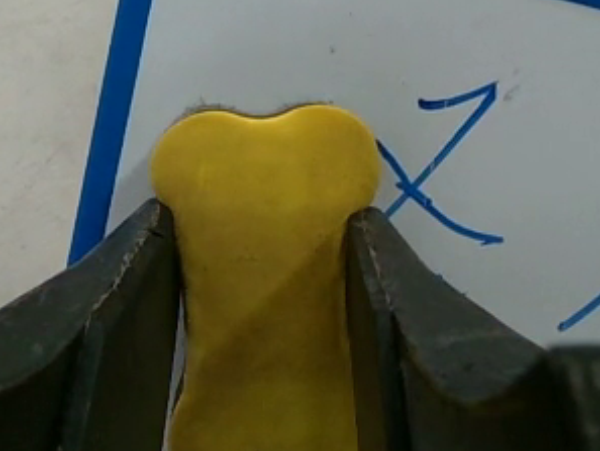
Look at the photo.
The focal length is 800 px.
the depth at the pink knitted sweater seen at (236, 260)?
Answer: Not found.
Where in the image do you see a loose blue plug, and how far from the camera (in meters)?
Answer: Not found.
